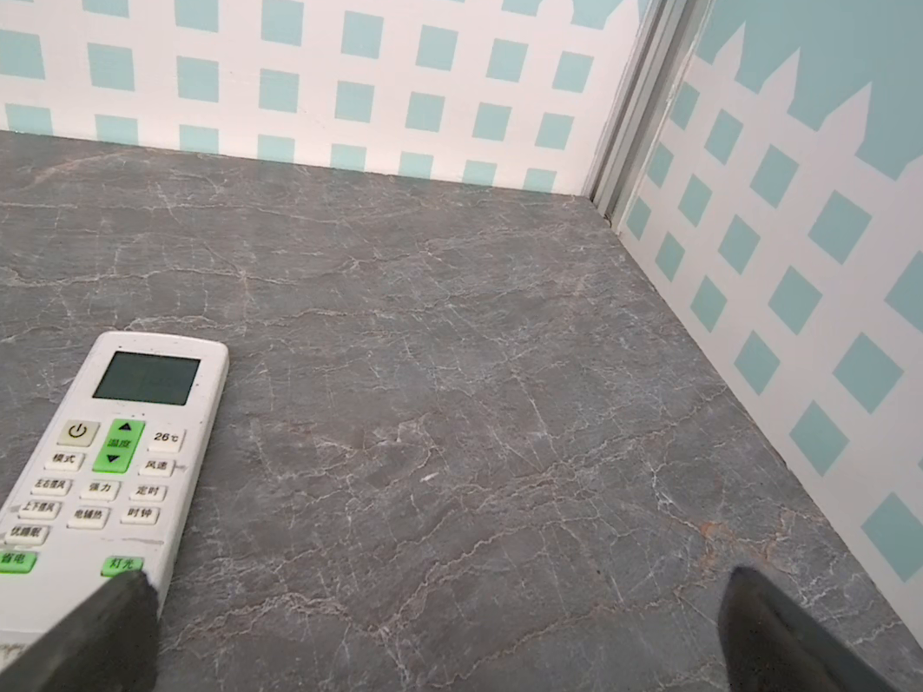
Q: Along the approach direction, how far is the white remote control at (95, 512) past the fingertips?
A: 0.080 meters.
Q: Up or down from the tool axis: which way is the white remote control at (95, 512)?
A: Down.
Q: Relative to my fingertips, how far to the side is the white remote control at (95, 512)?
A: Left: 0.112 meters.
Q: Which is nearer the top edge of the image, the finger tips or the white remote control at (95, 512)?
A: The white remote control at (95, 512).
